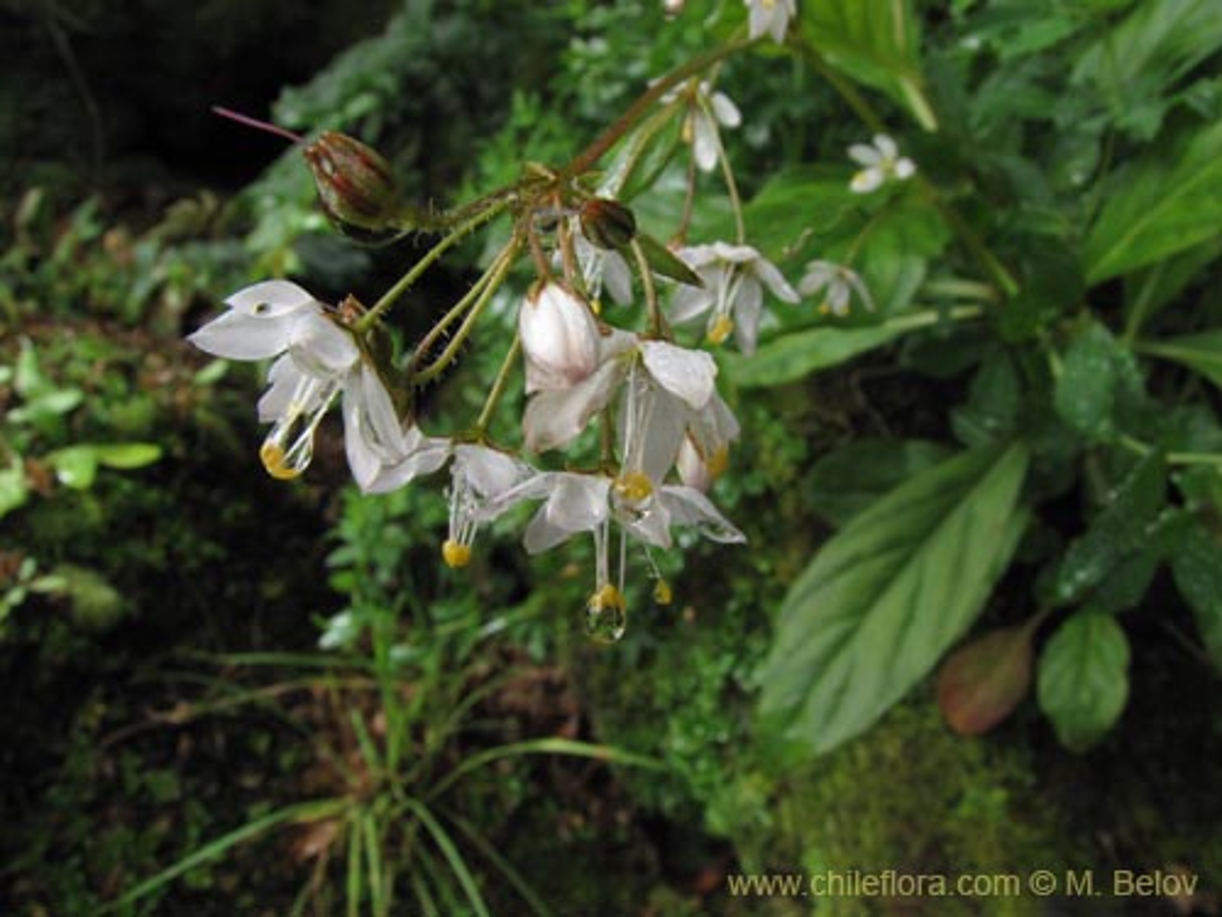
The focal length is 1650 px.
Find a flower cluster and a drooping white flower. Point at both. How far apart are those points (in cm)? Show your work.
Flower cluster: at (558, 348), depth ≈ 10.6 cm
Drooping white flower: at (600, 517), depth ≈ 11.5 cm
Offset in the image plane ≈ 1.2 cm
Depth offset = 11.5 - 10.6 = 0.9 cm
Distance = sqrt(offset in the image plane^2 + depth offset^2) = sqrt(1.2^2 + 0.9^2) = 1.5 cm
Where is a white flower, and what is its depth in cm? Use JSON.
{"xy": [314, 385], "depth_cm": 11.7}
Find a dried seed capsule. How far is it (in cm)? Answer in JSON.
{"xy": [355, 187], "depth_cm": 10.7}
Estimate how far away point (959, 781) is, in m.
0.184
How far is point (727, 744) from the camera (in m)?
0.202
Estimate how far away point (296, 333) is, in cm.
10.9
